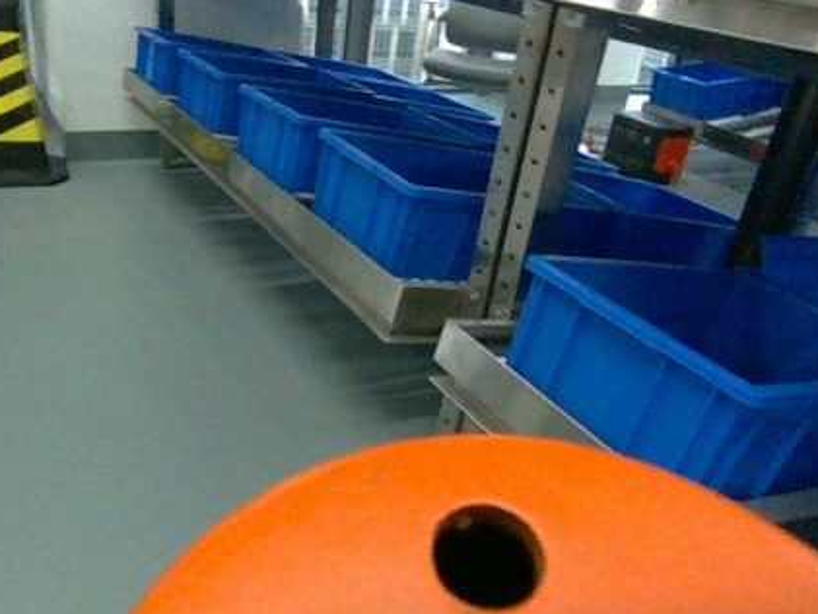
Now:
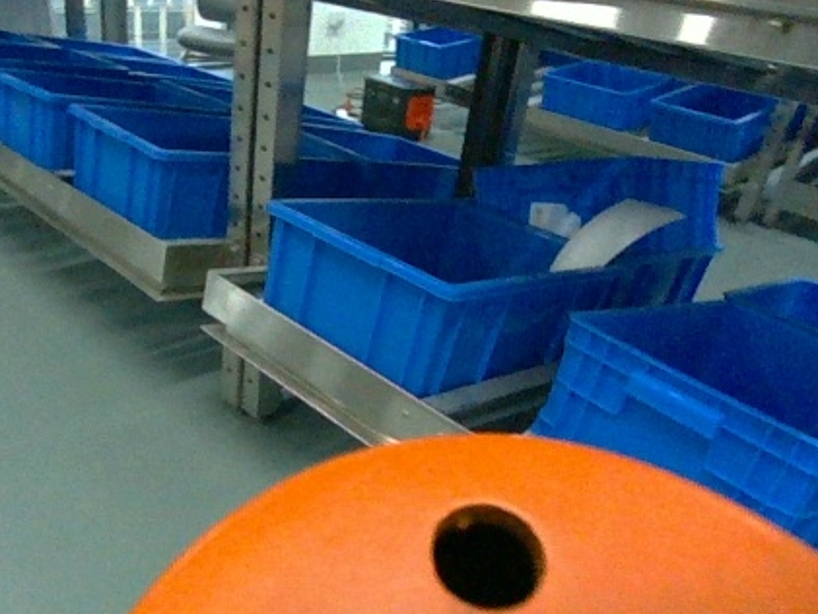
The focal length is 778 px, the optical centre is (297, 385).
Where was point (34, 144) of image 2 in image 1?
[276, 163]
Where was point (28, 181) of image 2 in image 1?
[265, 199]
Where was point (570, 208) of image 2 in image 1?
out of view
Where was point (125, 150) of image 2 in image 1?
[372, 181]
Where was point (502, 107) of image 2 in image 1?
[804, 166]
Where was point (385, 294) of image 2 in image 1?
[661, 380]
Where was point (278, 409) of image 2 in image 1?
hidden
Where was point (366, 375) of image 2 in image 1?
hidden
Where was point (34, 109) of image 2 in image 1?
[282, 130]
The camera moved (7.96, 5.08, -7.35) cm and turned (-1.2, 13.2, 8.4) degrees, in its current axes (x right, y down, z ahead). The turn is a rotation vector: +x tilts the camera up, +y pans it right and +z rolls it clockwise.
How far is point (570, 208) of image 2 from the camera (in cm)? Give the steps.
Match in image 1: out of view, so can't triangulate
Depth by eye ~ 138.8 cm
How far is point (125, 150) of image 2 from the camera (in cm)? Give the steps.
Match in image 1: (372, 181)
Lens distortion: small
With the camera's turn undone = (372, 181) rotated by (1.2, -13.2, -8.4) degrees = (160, 166)
Parallax in x = 160 - 125 = 35 px
Pixels from centre = 160 - 297 = -137 px
Depth = (focal length * move right - pixels from centre * move ahead) / parallax = (778 * 7.96 - (-137) * (-7.35)) / 35 = (6192.88 - 1006.95) / 35 = 5185.93 / 35 = 148.2 cm
